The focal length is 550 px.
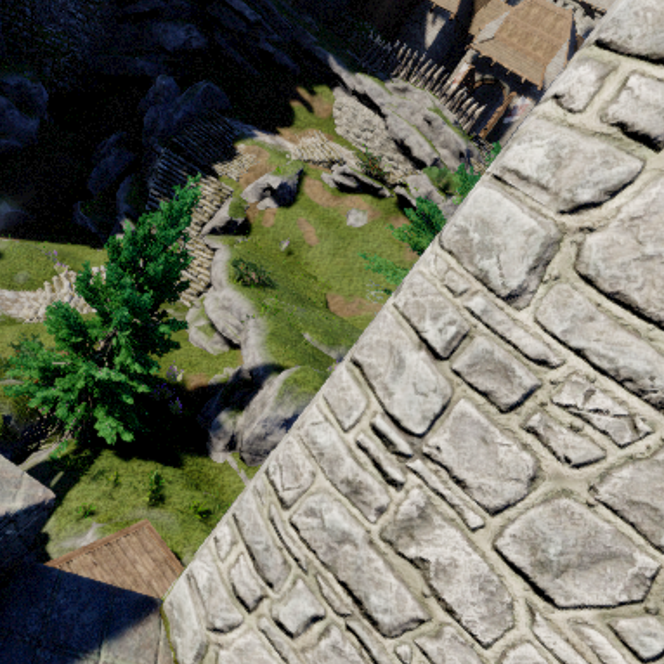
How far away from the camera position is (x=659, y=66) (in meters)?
2.67

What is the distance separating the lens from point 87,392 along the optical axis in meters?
14.3

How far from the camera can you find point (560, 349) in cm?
286

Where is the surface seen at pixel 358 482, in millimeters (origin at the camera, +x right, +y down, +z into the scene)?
(141, 920, 3391)

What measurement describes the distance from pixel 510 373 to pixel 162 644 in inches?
136

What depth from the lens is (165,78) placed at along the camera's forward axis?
30.2m

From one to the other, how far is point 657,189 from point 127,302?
12.6 meters

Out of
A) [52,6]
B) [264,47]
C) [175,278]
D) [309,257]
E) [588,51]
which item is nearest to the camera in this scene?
[588,51]

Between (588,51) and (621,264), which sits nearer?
(621,264)

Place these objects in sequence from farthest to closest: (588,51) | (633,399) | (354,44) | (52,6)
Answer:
1. (354,44)
2. (52,6)
3. (588,51)
4. (633,399)

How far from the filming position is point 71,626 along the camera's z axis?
3906 mm

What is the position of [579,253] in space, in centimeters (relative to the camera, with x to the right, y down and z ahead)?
(117, -37, 281)

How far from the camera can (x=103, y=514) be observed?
13103 millimetres

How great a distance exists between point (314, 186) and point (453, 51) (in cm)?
2256

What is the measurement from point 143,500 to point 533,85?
37.8 m

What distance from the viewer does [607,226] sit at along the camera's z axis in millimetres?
2753

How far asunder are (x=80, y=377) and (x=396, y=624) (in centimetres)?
1306

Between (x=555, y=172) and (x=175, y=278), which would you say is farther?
(x=175, y=278)

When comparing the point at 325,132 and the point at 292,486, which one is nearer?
the point at 292,486

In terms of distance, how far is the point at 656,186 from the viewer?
266 centimetres

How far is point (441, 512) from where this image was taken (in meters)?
3.17

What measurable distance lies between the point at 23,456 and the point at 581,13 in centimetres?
5697

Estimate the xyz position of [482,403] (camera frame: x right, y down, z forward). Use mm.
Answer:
(782, 381, 3041)
